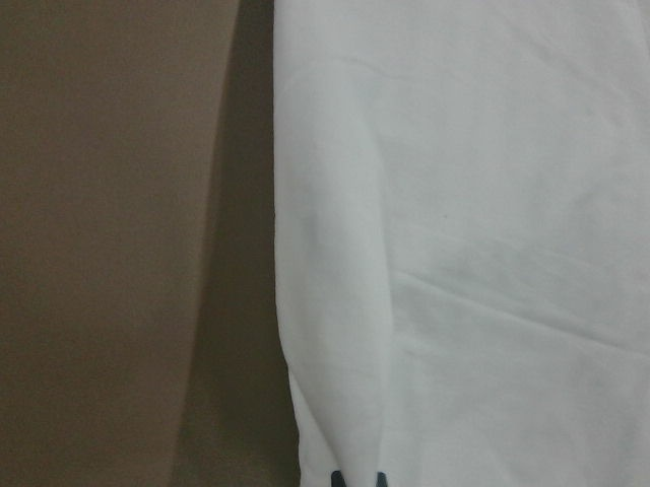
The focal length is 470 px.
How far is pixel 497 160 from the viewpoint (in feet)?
0.824

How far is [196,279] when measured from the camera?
18.5 centimetres

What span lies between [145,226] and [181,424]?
0.075 m

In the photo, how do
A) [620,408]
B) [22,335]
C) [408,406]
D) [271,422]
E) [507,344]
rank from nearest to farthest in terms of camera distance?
[22,335] → [271,422] → [408,406] → [507,344] → [620,408]

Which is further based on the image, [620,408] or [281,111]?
[620,408]

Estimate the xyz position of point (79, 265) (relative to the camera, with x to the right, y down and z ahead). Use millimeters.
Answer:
(-88, 7, 170)

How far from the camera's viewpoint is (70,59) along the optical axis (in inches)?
7.05

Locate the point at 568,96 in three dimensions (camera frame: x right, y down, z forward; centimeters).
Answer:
(14.5, -8.9, 28.2)

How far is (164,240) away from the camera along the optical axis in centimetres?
18.2

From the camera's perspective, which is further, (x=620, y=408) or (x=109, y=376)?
(x=620, y=408)

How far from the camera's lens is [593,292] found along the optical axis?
0.266 metres

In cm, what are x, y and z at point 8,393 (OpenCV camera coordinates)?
(-10.5, 4.9, 15.5)

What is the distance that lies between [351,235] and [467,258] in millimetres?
83

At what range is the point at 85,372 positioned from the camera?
16.5cm

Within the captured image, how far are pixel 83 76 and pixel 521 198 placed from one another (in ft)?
0.705

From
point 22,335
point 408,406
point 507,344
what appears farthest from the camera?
point 507,344

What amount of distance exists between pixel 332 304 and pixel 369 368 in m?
0.026

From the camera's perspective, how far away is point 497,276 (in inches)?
9.42

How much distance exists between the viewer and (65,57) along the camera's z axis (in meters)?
0.178

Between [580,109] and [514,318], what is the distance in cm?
14.0

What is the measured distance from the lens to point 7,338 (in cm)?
15.8

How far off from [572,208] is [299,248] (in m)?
0.179
